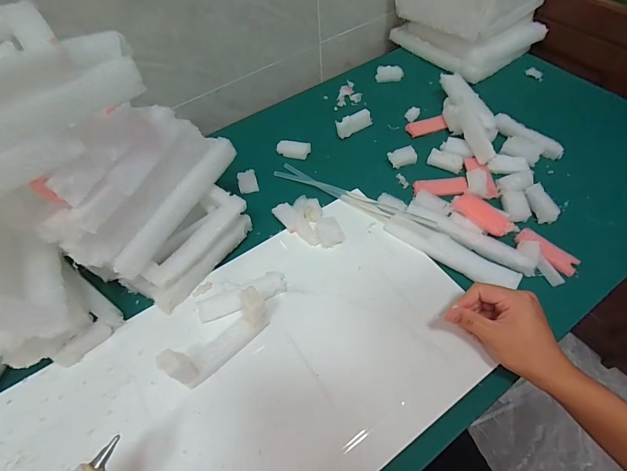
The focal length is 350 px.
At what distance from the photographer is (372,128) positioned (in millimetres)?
619

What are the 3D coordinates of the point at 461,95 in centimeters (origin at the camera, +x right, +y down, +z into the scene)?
(24.8, -23.4, 58.3)

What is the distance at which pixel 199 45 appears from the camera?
0.570 meters

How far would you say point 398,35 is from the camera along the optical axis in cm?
75.5

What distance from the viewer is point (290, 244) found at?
490mm

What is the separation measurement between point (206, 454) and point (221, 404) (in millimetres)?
46

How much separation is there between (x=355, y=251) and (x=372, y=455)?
236 millimetres

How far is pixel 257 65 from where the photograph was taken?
2.181 ft

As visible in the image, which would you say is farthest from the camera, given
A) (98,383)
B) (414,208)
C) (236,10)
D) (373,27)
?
(373,27)

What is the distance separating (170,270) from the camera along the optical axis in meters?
0.424

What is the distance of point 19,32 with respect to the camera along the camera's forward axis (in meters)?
0.260

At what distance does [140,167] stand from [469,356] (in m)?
0.413

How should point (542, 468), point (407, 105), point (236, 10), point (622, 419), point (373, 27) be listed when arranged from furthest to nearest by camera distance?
point (542, 468)
point (373, 27)
point (407, 105)
point (236, 10)
point (622, 419)

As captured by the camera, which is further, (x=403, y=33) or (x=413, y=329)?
(x=403, y=33)

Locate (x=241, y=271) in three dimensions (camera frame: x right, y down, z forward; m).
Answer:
(-0.097, 0.048, 0.469)

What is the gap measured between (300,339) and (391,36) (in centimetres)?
68.3

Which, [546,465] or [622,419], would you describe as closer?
[622,419]

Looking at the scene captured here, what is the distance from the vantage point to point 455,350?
1.296 ft

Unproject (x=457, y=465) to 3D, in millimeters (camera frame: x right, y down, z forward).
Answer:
(201, 320, 481)

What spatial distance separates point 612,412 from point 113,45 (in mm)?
553

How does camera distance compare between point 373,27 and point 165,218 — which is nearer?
point 165,218

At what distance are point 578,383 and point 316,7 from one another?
701 millimetres

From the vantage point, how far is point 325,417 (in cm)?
36.7
